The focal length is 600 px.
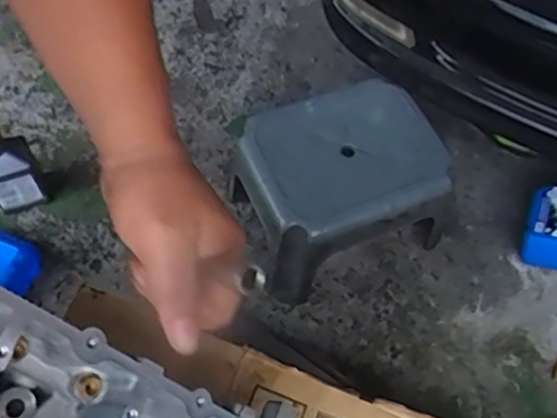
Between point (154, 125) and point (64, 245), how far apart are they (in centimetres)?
90.7

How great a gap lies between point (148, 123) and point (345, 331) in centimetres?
83.6

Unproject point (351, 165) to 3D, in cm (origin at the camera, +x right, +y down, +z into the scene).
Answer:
(12.7, -7.6, 104.8)

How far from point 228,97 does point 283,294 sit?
46.2 cm

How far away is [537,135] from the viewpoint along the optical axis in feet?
3.353

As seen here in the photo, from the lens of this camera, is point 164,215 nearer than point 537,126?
Yes

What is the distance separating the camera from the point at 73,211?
117.0 centimetres

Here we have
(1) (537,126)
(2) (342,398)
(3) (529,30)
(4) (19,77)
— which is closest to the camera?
(2) (342,398)

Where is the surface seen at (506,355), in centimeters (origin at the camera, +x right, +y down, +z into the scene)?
(40.9, 26.5, 107.7)

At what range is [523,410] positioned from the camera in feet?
3.431

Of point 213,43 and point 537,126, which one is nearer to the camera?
point 537,126

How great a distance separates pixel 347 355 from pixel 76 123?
0.721m

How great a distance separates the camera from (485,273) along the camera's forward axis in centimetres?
115.7

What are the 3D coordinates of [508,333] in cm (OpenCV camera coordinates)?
(42.5, 23.0, 111.0)

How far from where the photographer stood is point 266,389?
62.9 centimetres

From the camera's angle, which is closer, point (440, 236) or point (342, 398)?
point (342, 398)

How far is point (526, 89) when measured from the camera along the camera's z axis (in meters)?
0.899

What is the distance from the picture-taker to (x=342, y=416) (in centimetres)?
61.2

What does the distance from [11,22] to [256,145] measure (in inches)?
28.49

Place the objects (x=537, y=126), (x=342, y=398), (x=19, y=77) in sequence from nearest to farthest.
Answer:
(x=342, y=398) → (x=537, y=126) → (x=19, y=77)

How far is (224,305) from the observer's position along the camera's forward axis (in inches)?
13.38

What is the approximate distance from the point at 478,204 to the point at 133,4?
101.8 cm

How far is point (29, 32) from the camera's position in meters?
0.336
